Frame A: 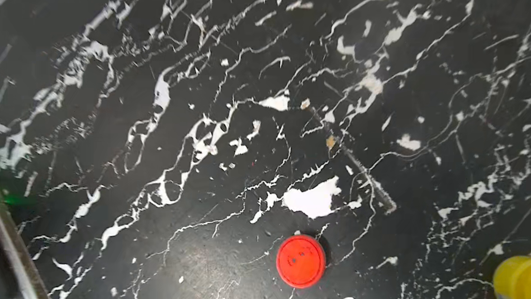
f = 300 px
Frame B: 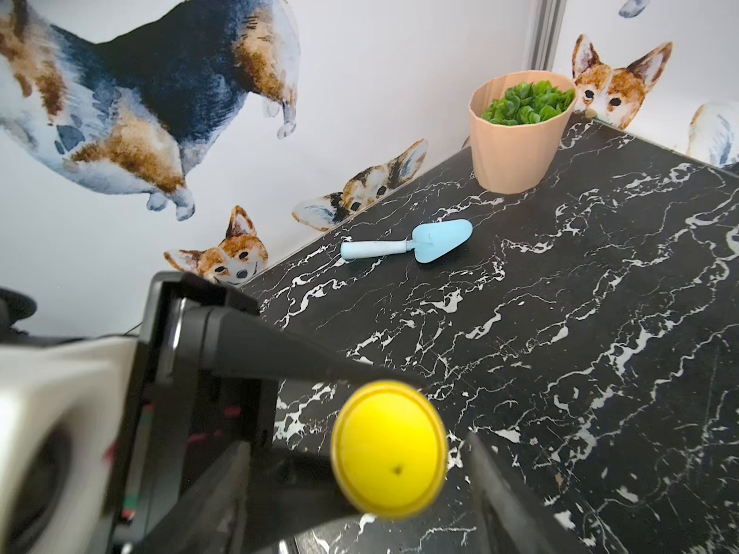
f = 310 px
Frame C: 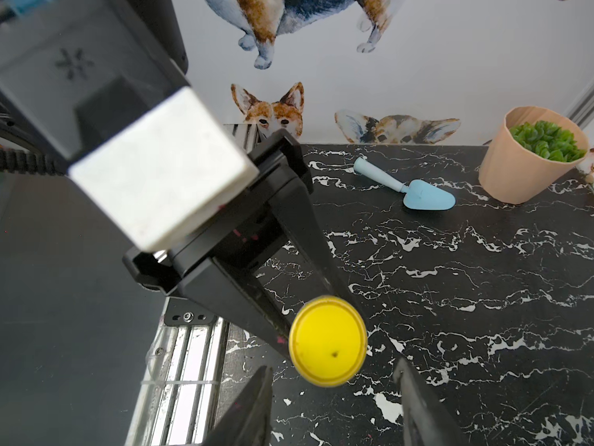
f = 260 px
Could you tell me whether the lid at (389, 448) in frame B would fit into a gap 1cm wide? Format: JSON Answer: {"value": false}
